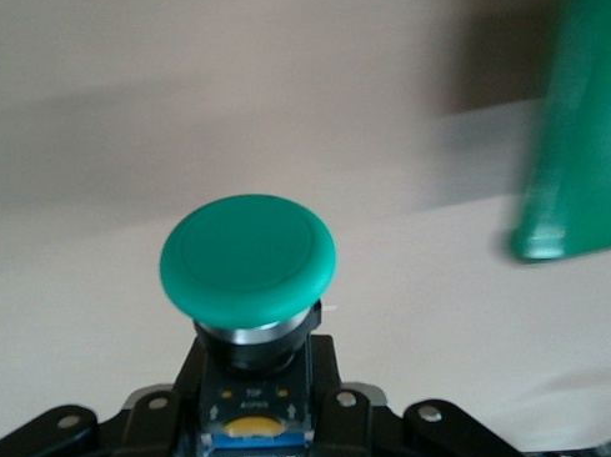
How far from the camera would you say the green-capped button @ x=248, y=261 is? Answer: 109 mm
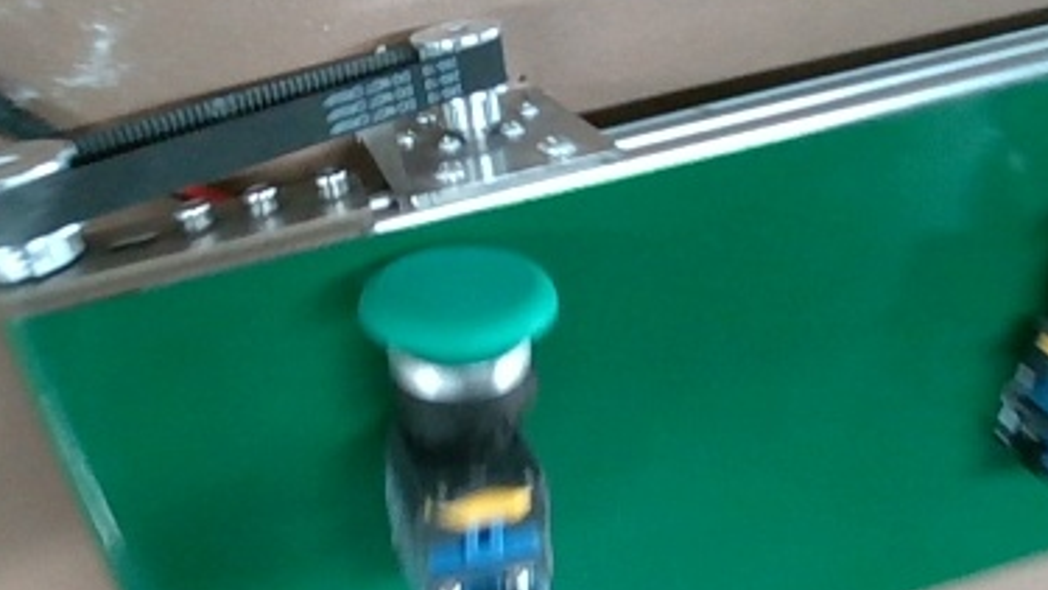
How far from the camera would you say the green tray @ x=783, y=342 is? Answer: 260 mm
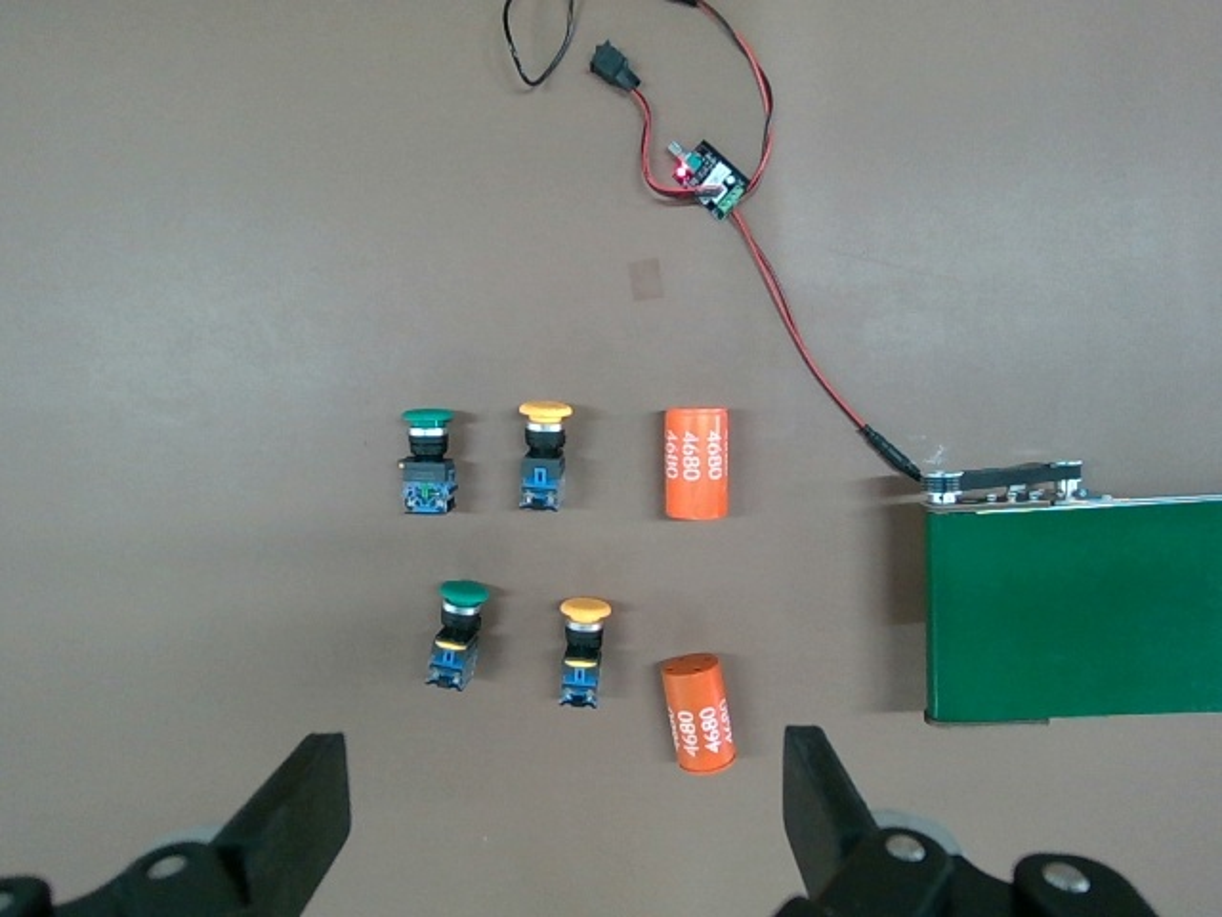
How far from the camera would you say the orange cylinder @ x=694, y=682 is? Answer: 545 mm
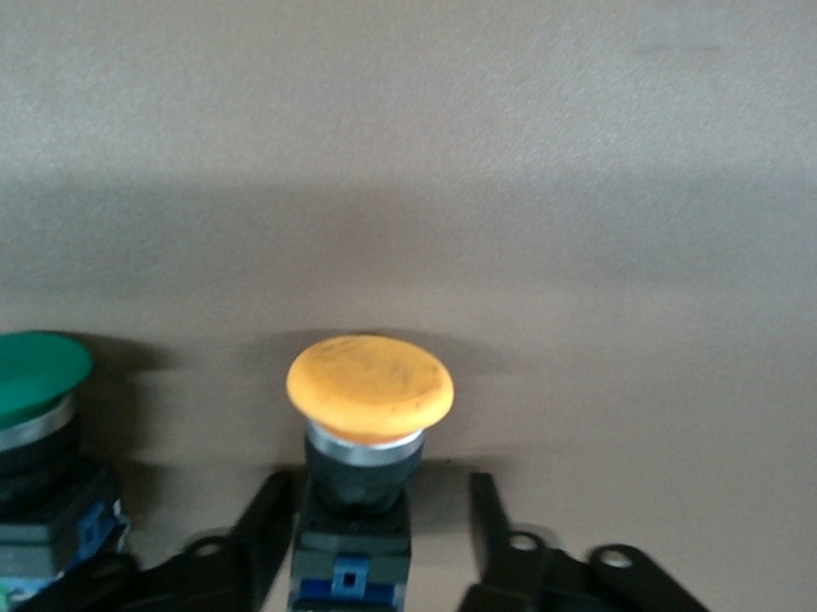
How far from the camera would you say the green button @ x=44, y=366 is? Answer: 121 mm
